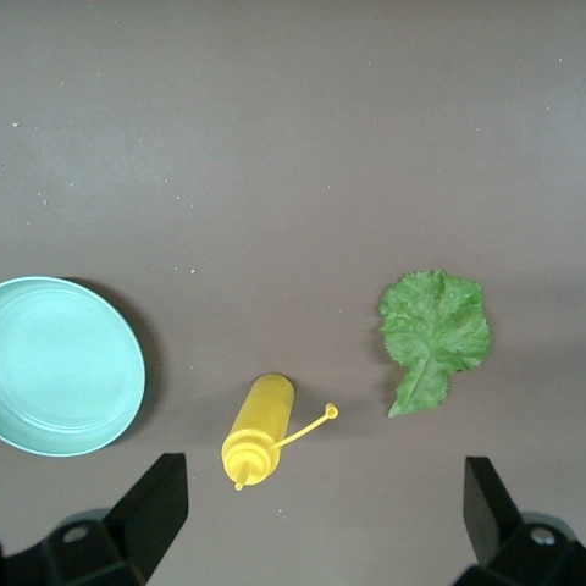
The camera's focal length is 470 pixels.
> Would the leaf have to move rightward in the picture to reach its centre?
no
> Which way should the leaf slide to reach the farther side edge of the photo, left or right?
left
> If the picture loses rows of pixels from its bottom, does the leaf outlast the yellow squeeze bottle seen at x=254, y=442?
yes
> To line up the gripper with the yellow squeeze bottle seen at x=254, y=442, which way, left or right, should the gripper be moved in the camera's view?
left
